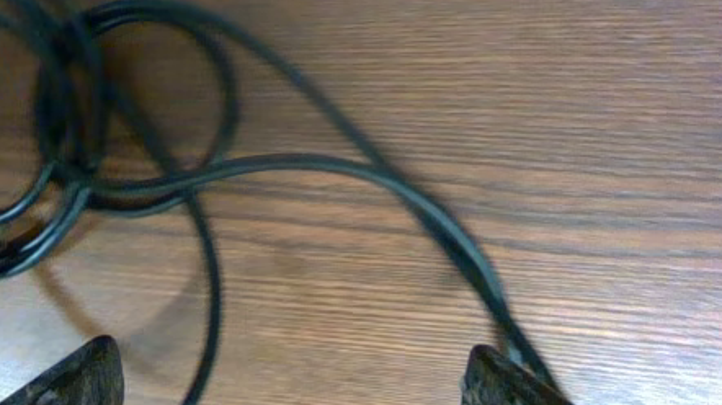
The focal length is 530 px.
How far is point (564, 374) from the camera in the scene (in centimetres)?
19.7

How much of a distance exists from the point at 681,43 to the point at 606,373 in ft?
0.382

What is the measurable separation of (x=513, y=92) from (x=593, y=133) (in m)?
0.031

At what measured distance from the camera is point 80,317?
218 millimetres

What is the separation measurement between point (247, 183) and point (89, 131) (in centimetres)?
7.5

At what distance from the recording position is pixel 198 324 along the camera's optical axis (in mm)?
212

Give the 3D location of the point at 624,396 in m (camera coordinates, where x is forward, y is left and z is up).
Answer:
(0.195, -0.089, -0.066)

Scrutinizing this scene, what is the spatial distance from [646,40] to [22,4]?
0.253 metres

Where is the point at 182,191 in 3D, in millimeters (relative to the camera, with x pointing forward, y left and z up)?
(212, 74, 4)

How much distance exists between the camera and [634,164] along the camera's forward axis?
19.5 centimetres

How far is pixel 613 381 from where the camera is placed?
19.6cm

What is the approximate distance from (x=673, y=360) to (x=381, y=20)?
157 millimetres

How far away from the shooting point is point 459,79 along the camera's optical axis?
0.201 m

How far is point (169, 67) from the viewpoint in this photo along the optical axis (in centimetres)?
21.4

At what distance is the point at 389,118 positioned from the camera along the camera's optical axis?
204 mm

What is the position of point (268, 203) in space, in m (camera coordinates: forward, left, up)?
(0.209, 0.037, 0.000)

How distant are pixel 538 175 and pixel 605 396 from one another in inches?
3.12

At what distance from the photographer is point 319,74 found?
0.207m
